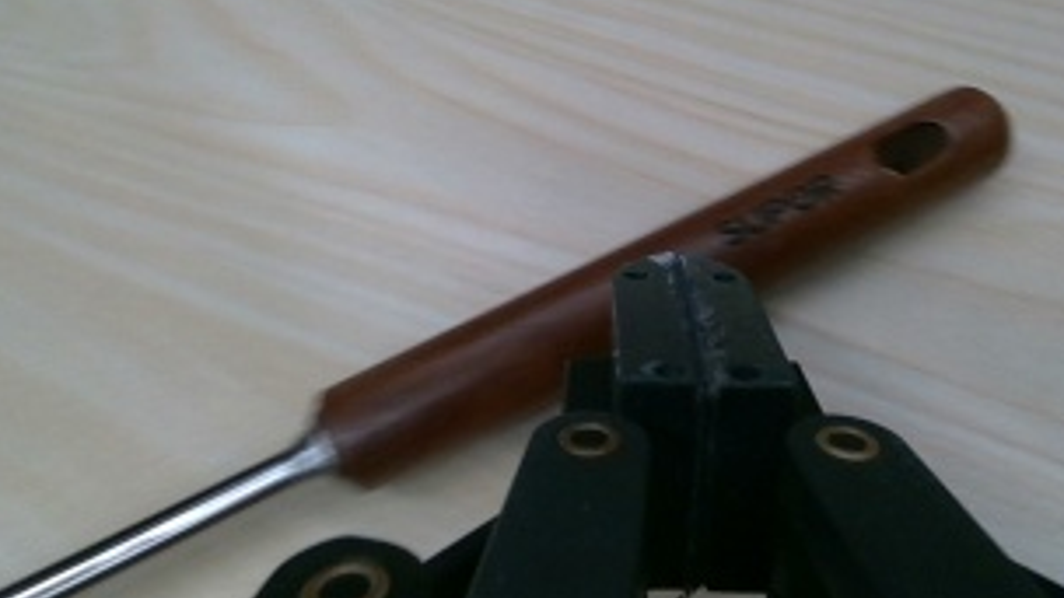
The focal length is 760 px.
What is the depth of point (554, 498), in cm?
6.2
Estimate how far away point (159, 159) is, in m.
0.162
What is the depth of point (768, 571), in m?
0.076
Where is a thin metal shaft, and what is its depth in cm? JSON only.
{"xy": [302, 459], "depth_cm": 12.3}
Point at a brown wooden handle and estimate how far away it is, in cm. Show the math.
Location: (477, 375)
Endpoints: (336, 445), (1007, 120)
Size in pixels = sqrt((1007 - 336)**2 + (445 - 120)**2) = 746 px
Real size ~ 12.9 cm
Distance from the camera = focal length * real size / size in pixels = 760 * 12.9 / 746 = 13.1 cm
